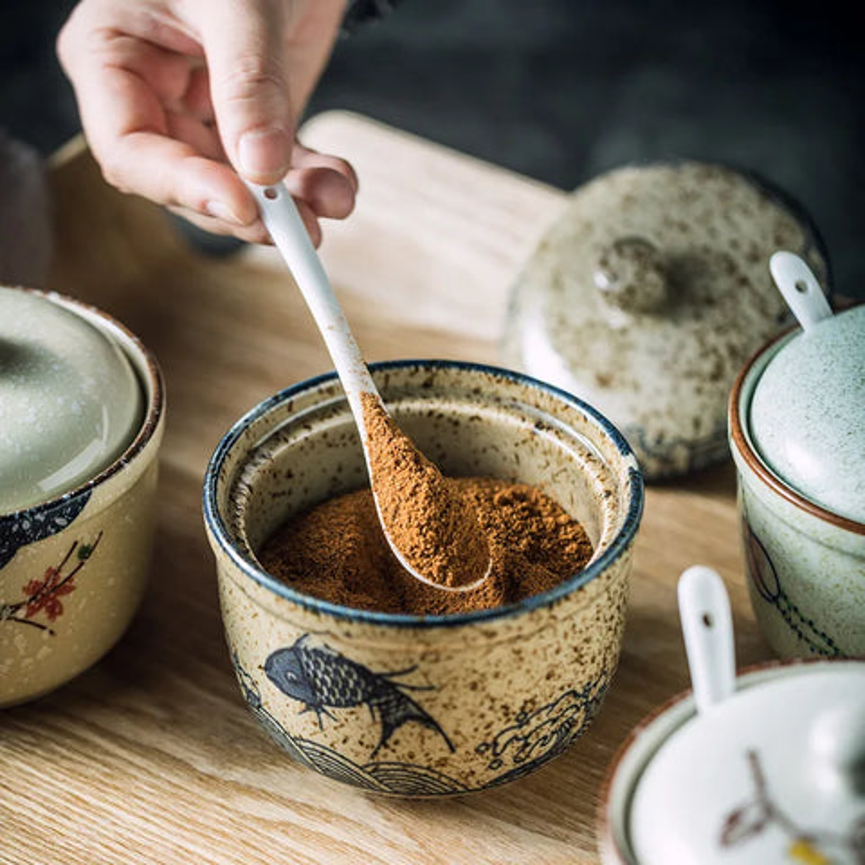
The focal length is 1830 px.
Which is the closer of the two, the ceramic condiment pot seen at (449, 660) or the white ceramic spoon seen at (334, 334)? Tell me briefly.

The ceramic condiment pot is nearer the lens.

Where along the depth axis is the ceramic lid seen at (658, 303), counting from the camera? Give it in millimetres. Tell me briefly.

Estimated at 512 millimetres.

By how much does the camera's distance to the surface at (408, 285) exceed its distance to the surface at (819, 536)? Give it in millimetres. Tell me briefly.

Depth difference is 218 millimetres.

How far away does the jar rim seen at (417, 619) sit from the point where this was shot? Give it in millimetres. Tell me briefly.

I'd say 372 millimetres.

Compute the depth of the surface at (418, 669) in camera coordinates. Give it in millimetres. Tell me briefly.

About 380 millimetres from the camera.

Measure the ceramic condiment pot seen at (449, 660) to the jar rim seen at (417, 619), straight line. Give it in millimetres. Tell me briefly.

Close to 13 millimetres.

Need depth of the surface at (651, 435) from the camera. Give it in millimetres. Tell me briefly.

The depth is 512 millimetres.

